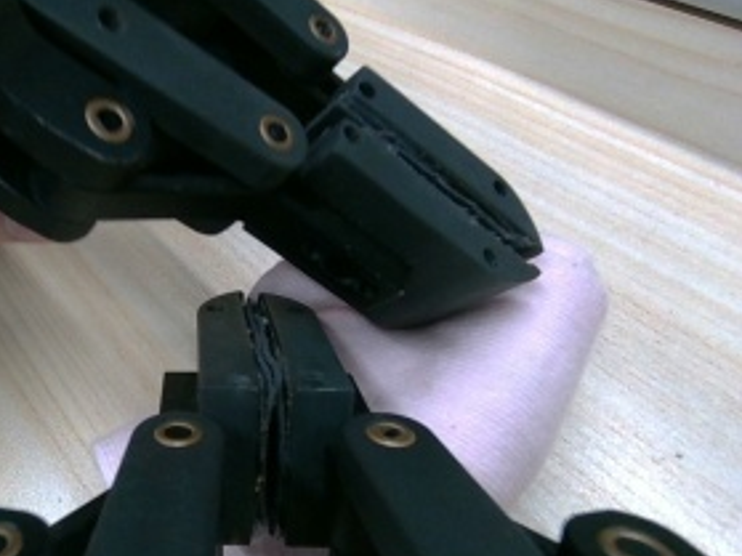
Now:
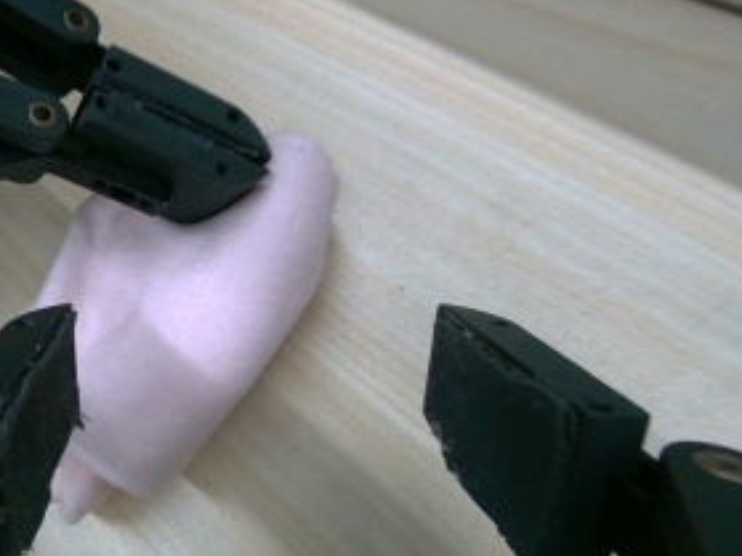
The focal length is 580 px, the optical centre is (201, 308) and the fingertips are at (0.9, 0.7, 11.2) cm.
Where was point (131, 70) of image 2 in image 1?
[387, 101]
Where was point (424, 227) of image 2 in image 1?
[702, 374]
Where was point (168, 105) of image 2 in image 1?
[427, 156]
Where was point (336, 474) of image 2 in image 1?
out of view
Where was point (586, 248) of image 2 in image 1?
out of view
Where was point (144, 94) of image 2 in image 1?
[400, 136]
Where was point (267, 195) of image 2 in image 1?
[523, 315]
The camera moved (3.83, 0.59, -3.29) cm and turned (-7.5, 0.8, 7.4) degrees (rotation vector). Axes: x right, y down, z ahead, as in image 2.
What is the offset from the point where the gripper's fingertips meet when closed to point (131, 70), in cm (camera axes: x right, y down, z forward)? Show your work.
Match in image 1: (387, 101)
Lens distortion: small
With the camera's turn undone = (387, 101) rotated by (7.5, -0.8, -7.4) degrees = (354, -12)
Shift in x = 354 - 131 = 223 px
Pixels from centre = 354 - 201 = 153 px
Depth = (focal length * move right - pixels from centre * move ahead) / shift = (580 * 3.83 - 153 * (-3.29)) / 223 = (2221.4 - (-503.37)) / 223 = 2724.77 / 223 = 12.2 cm
Right of the camera = (x - centre x) * depth / focal length = (131 - 201) * 12.2 / 580 = -1.5 cm
Down from the camera = (y - centre y) * depth / focal length = (70 - 308) * 12.2 / 580 = -5.0 cm
From the fingertips = (right, down, depth) - fingertips = (-1.5, -5.0, 12.2) - (0.9, 0.7, 11.2) = (-2.4, -5.7, 1.0) cm
Would closing now pinch that exact spot? no
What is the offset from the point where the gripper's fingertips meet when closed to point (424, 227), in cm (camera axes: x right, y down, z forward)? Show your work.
Match in image 1: (702, 374)
Lens distortion: small
With the camera's turn undone = (702, 374) rotated by (7.5, -0.8, -7.4) degrees = (688, 234)
Shift in x = 688 - 424 = 264 px
Pixels from centre = 688 - 201 = 487 px
Depth = (focal length * move right - pixels from centre * move ahead) / shift = (580 * 3.83 - 487 * (-3.29)) / 264 = (2221.4 - (-1602.23)) / 264 = 3823.63 / 264 = 14.5 cm
Right of the camera = (x - centre x) * depth / focal length = (424 - 201) * 14.5 / 580 = 5.6 cm
Down from the camera = (y - centre y) * depth / focal length = (227 - 308) * 14.5 / 580 = -2.0 cm
From the fingertips = (right, down, depth) - fingertips = (5.6, -2.0, 14.5) - (0.9, 0.7, 11.2) = (4.7, -2.7, 3.3) cm
Would closing now pinch that exact spot? no
